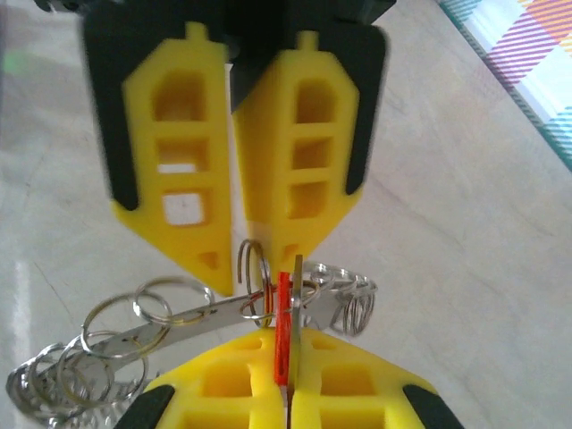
Looking at the spot at [433, 181] and the key at [284, 322], what sits nearer the lens is the key at [284, 322].
The distance between the lens and the spot at [161, 292] is 286 millimeters.
The distance between the lens and the spot at [252, 202] is 106 millimeters.
